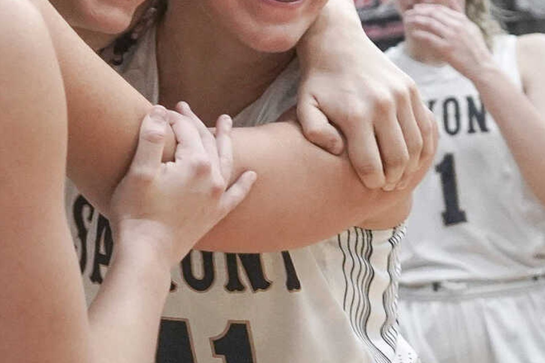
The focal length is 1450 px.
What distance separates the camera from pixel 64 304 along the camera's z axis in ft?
5.07

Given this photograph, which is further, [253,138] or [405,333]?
[405,333]

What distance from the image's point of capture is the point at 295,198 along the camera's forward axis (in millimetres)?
2117

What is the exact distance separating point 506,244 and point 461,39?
74 cm

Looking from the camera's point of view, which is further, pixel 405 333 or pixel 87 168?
pixel 405 333

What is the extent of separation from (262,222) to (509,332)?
286 centimetres

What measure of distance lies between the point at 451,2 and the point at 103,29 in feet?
9.51

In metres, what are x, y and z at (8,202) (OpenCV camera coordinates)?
(-0.28, 0.02, 1.52)

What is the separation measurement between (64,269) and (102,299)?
18cm

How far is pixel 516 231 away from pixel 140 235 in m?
3.34

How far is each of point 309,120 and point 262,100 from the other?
1.07 feet

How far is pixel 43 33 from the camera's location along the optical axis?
152 centimetres

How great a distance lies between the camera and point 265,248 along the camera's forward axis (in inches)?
84.2

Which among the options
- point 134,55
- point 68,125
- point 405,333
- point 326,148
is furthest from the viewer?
point 405,333

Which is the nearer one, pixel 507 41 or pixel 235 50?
pixel 235 50

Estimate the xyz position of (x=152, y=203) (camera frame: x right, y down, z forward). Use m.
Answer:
(-0.15, 0.03, 1.85)

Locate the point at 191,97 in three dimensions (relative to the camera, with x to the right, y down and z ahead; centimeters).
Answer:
(-14, -15, 256)

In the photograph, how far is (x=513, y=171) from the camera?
499cm

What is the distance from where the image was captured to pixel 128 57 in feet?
8.46

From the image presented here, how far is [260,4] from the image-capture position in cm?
242

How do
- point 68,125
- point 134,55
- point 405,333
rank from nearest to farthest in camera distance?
point 68,125, point 134,55, point 405,333

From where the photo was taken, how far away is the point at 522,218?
16.5 ft

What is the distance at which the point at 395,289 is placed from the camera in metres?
2.52
